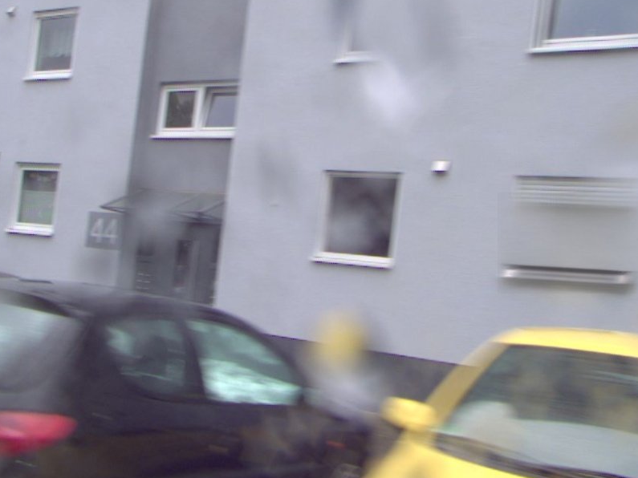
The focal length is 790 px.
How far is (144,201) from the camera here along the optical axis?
13.3m

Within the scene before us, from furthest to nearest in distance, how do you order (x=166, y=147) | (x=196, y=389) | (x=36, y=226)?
(x=36, y=226), (x=166, y=147), (x=196, y=389)

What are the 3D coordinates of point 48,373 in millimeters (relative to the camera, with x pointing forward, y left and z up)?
(3161, 1110, -531)

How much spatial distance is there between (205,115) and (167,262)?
242 centimetres

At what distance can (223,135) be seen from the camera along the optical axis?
42.3 feet

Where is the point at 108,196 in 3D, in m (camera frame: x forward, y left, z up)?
(13.45, 3.59, 0.68)

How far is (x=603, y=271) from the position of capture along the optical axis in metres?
9.85

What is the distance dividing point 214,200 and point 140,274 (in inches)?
78.5

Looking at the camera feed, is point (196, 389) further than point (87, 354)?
Yes

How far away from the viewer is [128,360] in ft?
11.7

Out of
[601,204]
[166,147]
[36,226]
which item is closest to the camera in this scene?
[601,204]

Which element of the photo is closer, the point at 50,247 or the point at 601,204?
the point at 601,204

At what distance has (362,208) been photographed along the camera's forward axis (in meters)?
14.6

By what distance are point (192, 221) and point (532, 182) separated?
5476 millimetres

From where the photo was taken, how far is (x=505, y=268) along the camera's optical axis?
32.9ft

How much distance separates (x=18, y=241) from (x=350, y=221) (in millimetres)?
6113

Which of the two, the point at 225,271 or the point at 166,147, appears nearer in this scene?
the point at 225,271

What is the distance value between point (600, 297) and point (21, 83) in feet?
35.9

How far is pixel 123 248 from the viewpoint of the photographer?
1323 centimetres

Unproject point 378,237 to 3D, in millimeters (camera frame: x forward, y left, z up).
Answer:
(14381, -1046, -4)

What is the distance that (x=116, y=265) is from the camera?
13.2 meters

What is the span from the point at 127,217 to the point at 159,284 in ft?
4.01

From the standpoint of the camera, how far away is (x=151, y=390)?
3839mm
